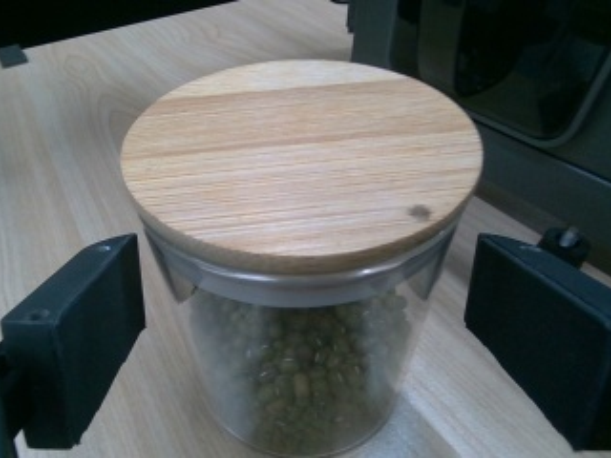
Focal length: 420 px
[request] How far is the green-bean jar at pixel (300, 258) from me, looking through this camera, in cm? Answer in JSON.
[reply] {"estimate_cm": 7.2}
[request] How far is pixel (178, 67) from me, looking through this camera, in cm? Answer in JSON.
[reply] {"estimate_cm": 36.5}
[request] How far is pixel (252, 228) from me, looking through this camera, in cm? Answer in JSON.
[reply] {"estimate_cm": 7.6}
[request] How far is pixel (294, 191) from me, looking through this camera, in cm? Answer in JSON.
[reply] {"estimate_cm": 8.4}
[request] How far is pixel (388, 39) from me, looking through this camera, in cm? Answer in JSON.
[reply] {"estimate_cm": 23.0}
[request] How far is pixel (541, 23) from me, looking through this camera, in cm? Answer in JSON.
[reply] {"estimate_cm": 16.4}
